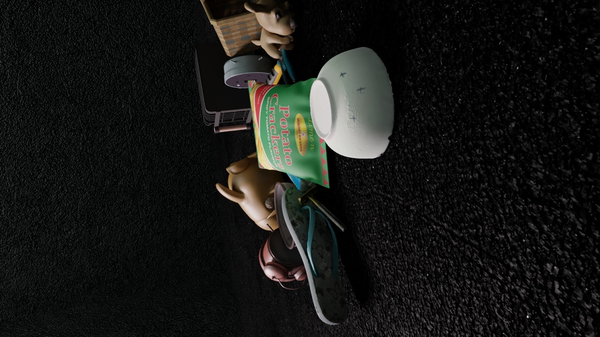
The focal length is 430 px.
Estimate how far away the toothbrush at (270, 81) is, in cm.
102.9
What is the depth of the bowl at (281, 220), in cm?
92.6
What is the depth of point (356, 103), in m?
0.552
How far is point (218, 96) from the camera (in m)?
1.184
